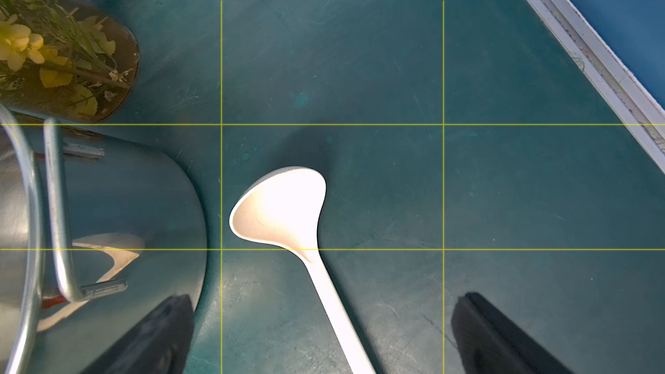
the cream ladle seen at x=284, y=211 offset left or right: left: 3.2 centimetres
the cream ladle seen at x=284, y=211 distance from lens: 26.9 centimetres
